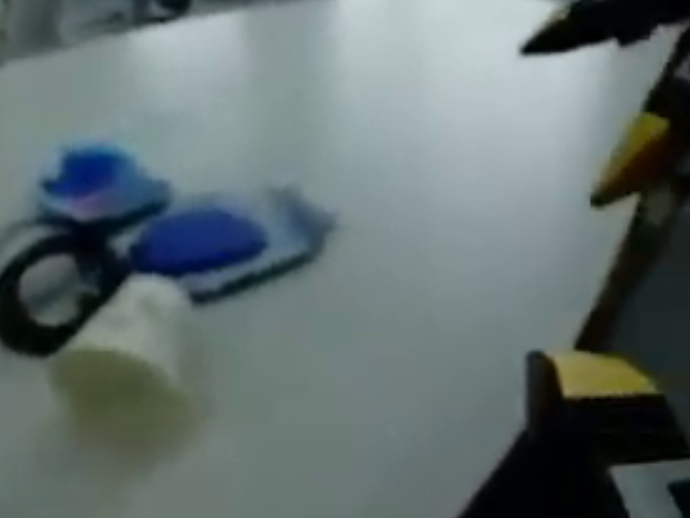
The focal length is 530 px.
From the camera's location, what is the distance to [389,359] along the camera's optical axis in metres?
0.352

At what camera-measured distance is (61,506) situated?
0.234 meters

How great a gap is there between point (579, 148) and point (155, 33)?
39.37 inches

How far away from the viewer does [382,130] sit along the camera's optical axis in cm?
66.4

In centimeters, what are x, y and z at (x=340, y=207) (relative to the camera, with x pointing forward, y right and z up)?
(50.9, -0.5, 4.9)

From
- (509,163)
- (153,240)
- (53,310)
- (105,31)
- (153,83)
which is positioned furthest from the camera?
(105,31)

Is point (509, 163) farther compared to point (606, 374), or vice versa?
point (509, 163)

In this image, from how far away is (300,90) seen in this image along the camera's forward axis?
78.7cm

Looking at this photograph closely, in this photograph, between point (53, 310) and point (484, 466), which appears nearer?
point (484, 466)

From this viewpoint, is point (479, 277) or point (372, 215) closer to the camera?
point (479, 277)

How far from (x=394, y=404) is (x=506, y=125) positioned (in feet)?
1.610

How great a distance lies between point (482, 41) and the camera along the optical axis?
1.103 meters

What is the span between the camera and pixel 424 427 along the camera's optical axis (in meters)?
0.307

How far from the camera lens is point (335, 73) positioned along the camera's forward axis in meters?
0.863

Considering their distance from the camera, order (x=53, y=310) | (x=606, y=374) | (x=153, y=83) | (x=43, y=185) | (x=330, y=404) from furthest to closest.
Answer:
1. (x=153, y=83)
2. (x=43, y=185)
3. (x=53, y=310)
4. (x=330, y=404)
5. (x=606, y=374)

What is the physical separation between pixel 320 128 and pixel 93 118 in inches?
12.80

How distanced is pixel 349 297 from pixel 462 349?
9.6cm

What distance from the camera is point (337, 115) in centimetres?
70.5

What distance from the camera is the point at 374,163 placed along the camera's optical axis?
588mm

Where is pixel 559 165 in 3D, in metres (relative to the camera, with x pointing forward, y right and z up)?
(0.592, 0.260, 0.096)

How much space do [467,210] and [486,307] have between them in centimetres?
14.0

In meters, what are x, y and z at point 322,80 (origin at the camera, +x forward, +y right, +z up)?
(0.823, -0.031, 0.286)

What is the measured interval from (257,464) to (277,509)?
1.25 inches
